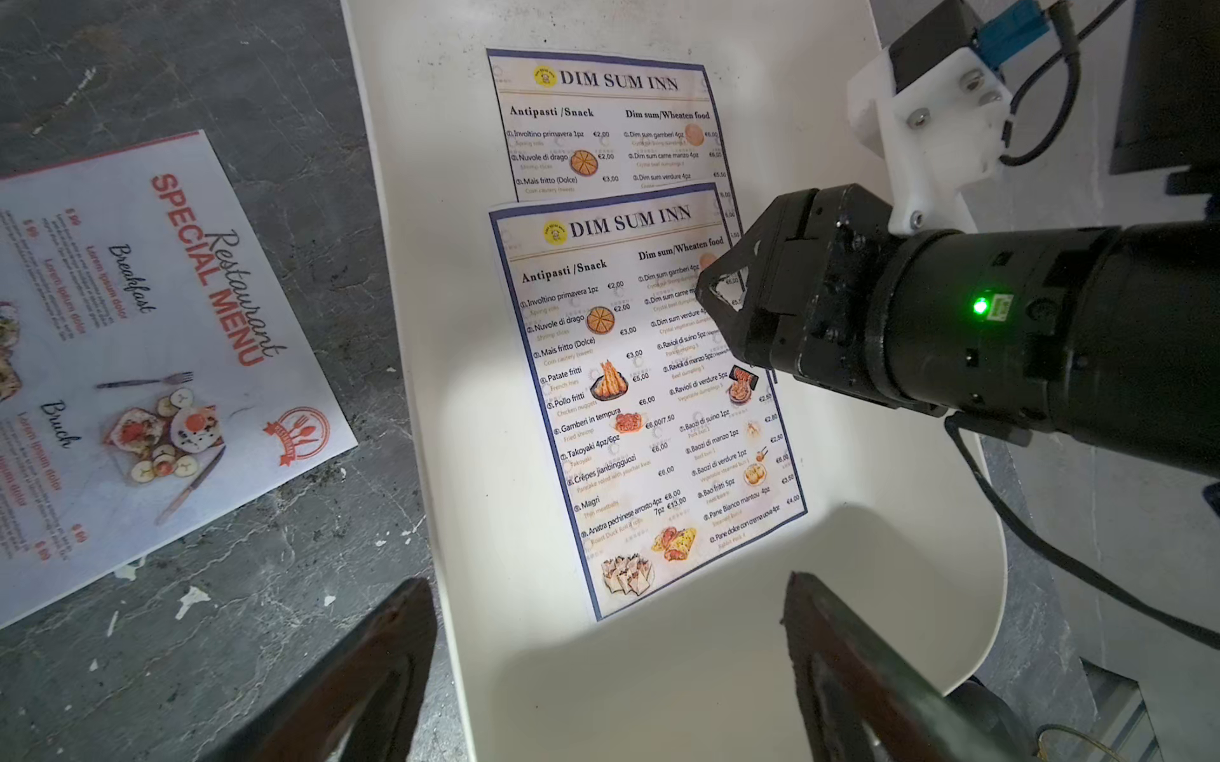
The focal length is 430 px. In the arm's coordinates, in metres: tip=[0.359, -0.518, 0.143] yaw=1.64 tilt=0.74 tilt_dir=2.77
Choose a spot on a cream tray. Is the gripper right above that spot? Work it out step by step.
Cream tray: pixel (659, 700)
Where the gripper would land: (520, 524)
Error right in the image ≈ 0.060 m
Error up in the image ≈ -0.070 m
Image right, in the arm's axes = (cos(yaw), sin(yaw)) = (cos(1.64), sin(1.64)) = (-0.069, 0.998)
Image up, in the arm's axes = (-sin(yaw), cos(yaw)) = (-0.998, -0.069)
Move = error right · image right + error up · image up = 0.060 · (-0.069, 0.998) + (-0.070) · (-0.998, -0.069) = (0.066, 0.065) m
Target = tip + move = (0.359, -0.518) + (0.066, 0.065) = (0.425, -0.453) m
Length of the move = √(0.066² + 0.065²) = 0.093 m
Lined up (within 0.02 m)? 0.093 ≥ 0.02, so no
